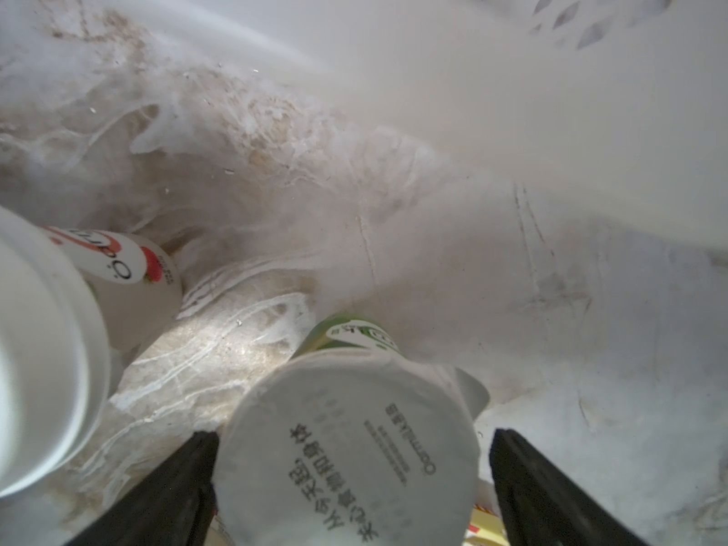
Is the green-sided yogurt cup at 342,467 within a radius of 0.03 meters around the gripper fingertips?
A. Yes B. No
A
